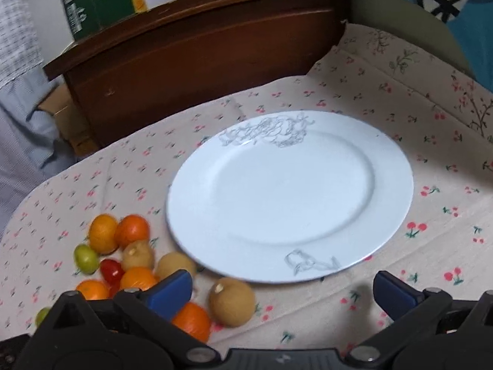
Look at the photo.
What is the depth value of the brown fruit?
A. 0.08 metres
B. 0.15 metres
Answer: B.
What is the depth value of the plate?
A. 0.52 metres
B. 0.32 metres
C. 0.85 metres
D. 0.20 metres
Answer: D.
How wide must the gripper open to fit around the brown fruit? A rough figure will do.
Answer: 0.03 metres
